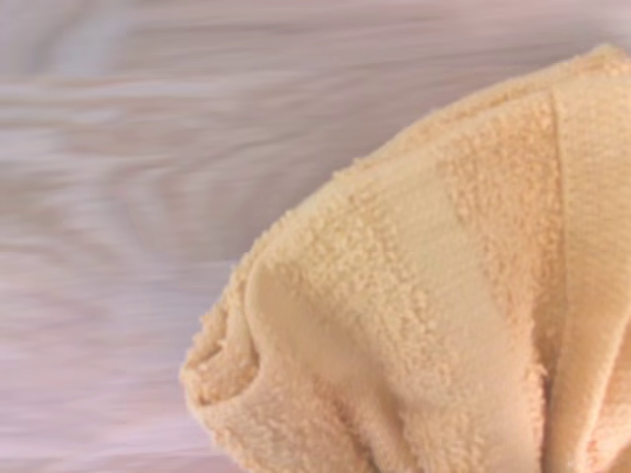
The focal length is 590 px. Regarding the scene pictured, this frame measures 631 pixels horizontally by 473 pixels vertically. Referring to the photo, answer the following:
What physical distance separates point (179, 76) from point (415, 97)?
0.071m

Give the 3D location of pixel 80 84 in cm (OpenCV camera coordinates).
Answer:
(-7.2, -4.6, 17.6)

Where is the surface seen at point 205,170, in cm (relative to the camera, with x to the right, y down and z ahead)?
(-3.7, -2.1, 18.3)

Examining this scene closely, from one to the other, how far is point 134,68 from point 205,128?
0.026 metres

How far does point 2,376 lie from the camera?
0.631 feet

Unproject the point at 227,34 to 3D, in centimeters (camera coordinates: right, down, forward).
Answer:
(-2.9, -6.1, 17.6)

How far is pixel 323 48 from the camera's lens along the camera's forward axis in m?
0.178

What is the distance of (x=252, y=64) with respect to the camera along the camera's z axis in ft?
0.585

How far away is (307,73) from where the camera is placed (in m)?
0.179

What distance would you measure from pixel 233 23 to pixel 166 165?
0.154ft

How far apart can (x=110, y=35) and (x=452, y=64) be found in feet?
0.331

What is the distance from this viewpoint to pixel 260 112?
0.593 feet

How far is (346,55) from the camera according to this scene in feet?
0.586

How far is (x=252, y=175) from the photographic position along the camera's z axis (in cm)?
18.4

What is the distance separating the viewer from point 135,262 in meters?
0.187

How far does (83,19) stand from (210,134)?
0.156 ft

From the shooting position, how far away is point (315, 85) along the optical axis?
0.180m
